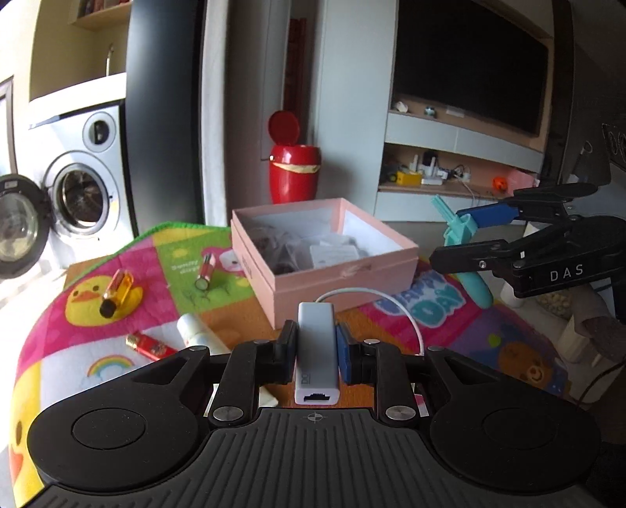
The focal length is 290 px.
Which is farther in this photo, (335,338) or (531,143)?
(531,143)

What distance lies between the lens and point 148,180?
1.14 m

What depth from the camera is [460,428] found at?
0.05m

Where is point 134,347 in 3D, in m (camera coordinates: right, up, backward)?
(-0.186, -0.093, -0.252)

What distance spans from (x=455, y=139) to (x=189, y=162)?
1731mm

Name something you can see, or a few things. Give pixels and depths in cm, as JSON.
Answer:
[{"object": "red lighter", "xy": [151, 346], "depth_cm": 25.5}, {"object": "open pink box", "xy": [344, 274], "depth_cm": 31.7}, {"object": "white network adapter", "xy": [316, 352], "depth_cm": 12.8}, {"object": "red bin", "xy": [294, 172], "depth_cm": 127.9}, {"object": "colourful play mat", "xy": [98, 364], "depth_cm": 22.8}, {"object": "small red torch", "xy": [205, 272], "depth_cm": 37.1}]

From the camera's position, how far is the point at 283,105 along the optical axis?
143.7cm

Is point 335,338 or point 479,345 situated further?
point 479,345

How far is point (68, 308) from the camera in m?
0.29

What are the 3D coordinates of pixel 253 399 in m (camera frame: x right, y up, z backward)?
(-0.016, -0.038, -0.071)

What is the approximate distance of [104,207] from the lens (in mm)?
1127

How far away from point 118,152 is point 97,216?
0.40 m

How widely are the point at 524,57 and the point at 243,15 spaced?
2254 millimetres

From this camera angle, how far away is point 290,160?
1.27m

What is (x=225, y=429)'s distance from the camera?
0.182 feet

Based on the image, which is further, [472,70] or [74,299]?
[472,70]

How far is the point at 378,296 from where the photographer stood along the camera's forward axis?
36.2cm

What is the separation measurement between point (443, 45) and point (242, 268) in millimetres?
2055
